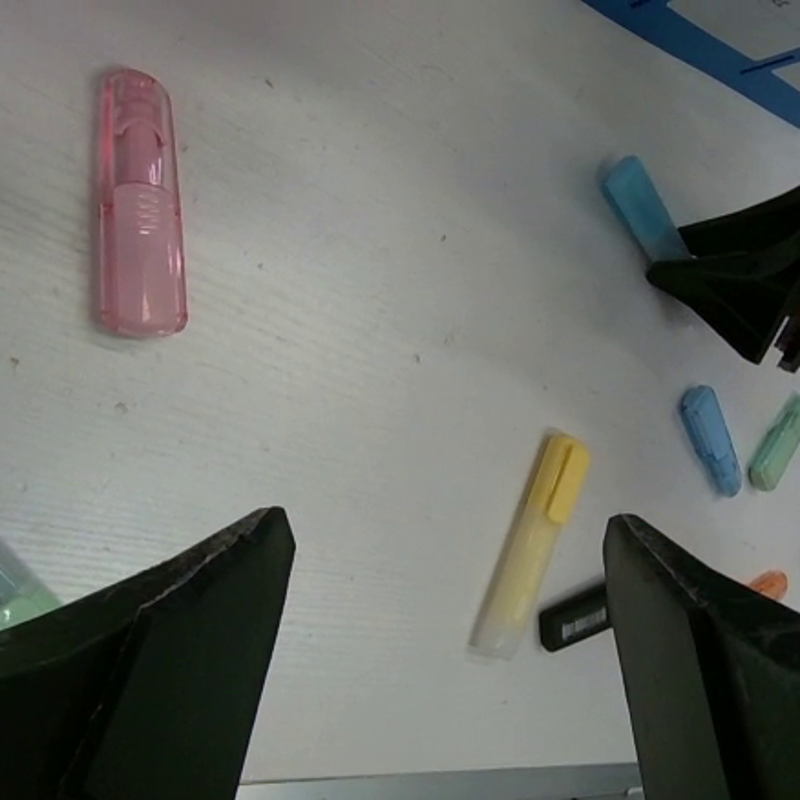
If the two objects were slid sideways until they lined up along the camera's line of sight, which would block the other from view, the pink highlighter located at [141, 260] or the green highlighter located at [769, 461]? The pink highlighter
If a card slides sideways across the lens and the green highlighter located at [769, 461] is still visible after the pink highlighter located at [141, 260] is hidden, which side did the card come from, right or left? Left
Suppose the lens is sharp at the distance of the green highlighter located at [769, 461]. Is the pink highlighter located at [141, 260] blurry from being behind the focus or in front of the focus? In front of the focus
